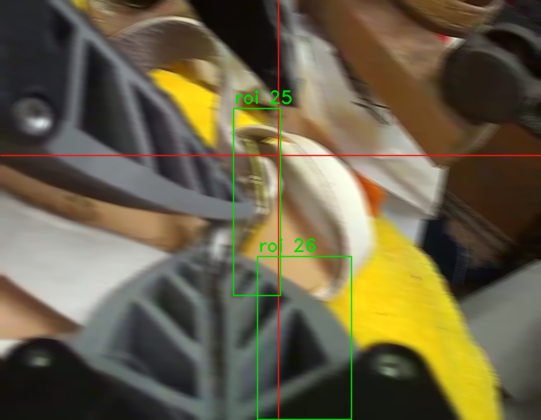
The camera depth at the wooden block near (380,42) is 0.29m.
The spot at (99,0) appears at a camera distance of 0.28m.
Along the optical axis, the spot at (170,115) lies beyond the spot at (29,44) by 0.03m.
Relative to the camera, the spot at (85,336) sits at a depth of 0.08m.
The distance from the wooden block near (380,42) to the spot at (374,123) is 0.08m.
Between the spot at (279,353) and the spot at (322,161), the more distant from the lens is the spot at (322,161).
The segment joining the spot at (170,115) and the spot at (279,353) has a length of 0.05m.
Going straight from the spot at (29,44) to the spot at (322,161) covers 0.20m.
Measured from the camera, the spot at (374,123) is 0.36m away.
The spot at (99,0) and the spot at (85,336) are 0.25m apart.
